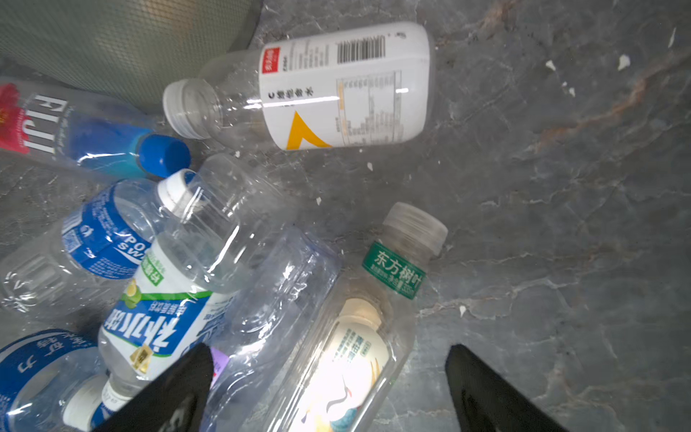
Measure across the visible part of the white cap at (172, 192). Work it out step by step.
Real size ≈ 3.0 cm
Opposite edges: (165, 206), (186, 169)
Size in the image = √((186 - 165)² + (206 - 169)²) = 43 px
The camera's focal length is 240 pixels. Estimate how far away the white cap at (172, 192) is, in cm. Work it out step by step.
Depth = focal length × real size / size in the image = 240 × 3.0 / 43 = 16.7 cm
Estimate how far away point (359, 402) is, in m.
0.136
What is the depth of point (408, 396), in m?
0.192
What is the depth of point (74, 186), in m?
0.246
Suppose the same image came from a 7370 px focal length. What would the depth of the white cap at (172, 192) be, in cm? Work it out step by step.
Depth = focal length × real size / size in the image = 7370 × 3.0 / 43 = 514.2 cm
